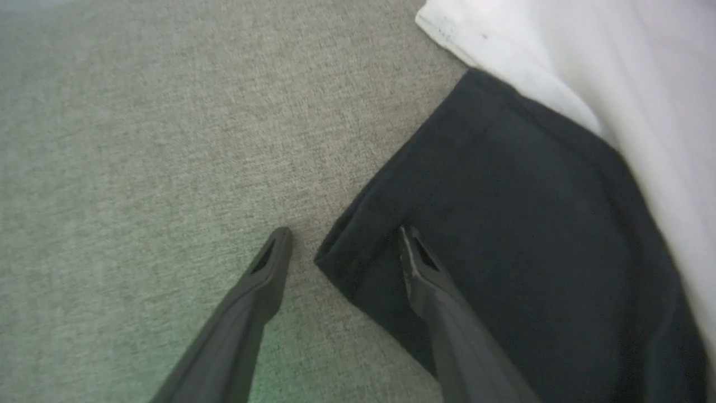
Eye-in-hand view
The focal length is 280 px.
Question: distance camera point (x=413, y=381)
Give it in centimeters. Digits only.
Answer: 9.2

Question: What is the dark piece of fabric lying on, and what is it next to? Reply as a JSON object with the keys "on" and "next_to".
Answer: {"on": "grey textured surface", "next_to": "white fabric"}

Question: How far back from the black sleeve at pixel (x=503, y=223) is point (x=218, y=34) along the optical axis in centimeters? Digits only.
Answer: 2.1

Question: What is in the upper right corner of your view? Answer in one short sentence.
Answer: It is a piece of white fabric.

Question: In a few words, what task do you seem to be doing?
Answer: Handling or folding fabric

